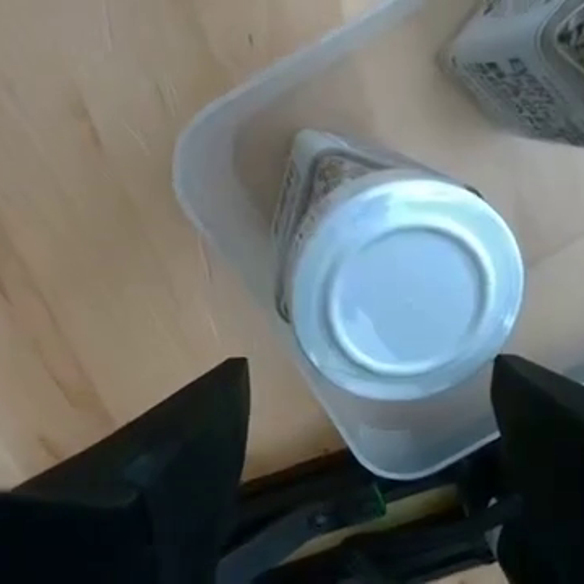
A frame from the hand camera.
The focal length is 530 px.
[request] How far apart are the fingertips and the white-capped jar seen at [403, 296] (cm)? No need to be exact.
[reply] The fingertips are 2 cm from the white-capped jar seen at [403, 296].
